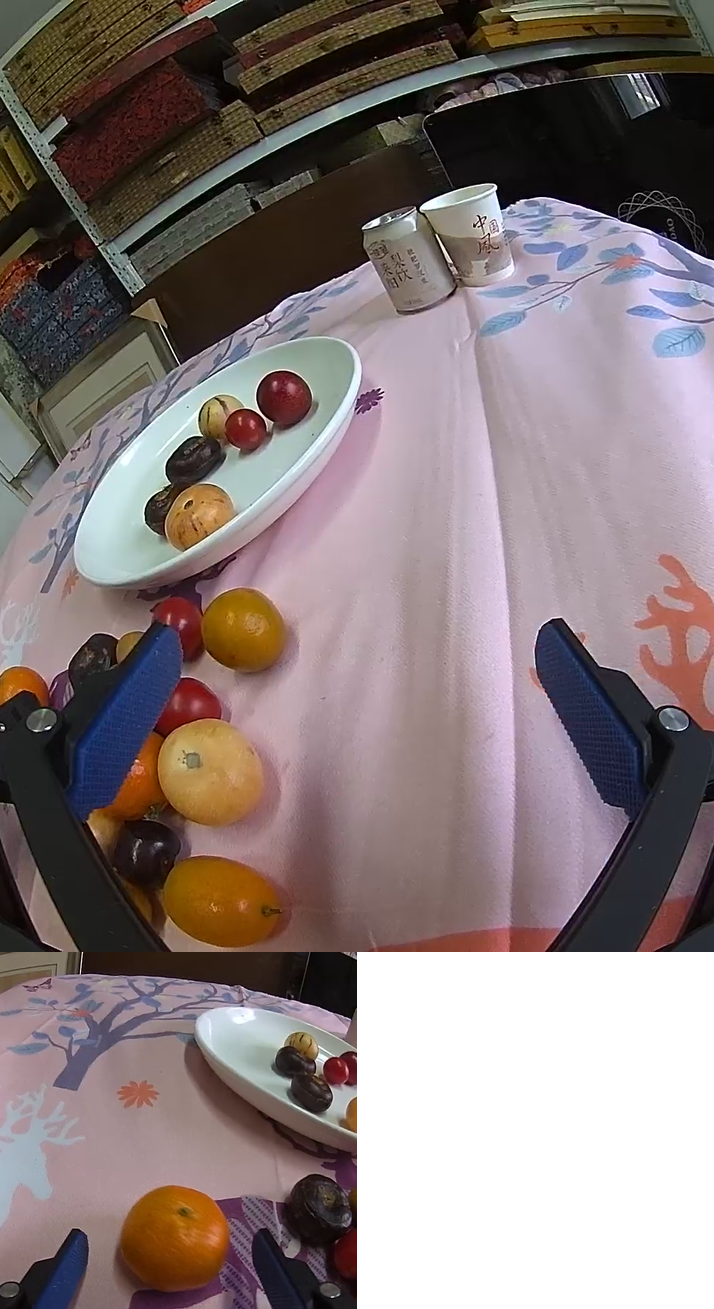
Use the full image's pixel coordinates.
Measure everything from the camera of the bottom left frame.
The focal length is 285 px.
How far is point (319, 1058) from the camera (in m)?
0.306
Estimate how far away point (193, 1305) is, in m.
0.120
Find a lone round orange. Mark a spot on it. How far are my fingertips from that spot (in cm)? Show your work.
Where the fingertips would meet: pixel (169, 1236), depth ≈ 13.1 cm
Lone round orange: pixel (175, 1238), depth ≈ 10.4 cm
Forward = object depth - fingertip depth = 10.4 - 13.1 = -2.7 cm
Right of the fingertips ≈ 0.2 cm
Down from the fingertips ≈ -0.6 cm
Total distance = √(forward² + right² + down²) = √((-2.7)² + 0.2² + (-0.6)²) = 2.8 cm
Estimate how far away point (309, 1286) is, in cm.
7.4
